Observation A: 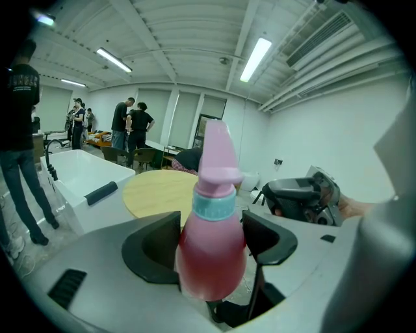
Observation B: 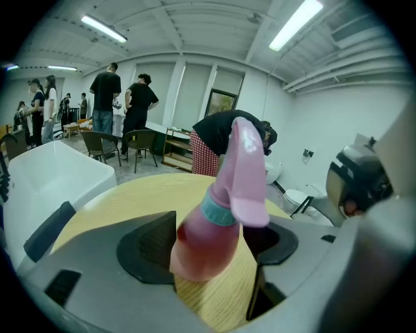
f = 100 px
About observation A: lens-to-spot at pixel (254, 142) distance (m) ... 2.8
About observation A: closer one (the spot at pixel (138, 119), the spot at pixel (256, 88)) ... spot at pixel (138, 119)
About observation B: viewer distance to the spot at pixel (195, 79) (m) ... 2.0
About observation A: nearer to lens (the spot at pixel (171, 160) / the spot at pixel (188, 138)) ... spot at pixel (171, 160)
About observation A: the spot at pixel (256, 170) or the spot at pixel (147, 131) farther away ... spot at pixel (256, 170)
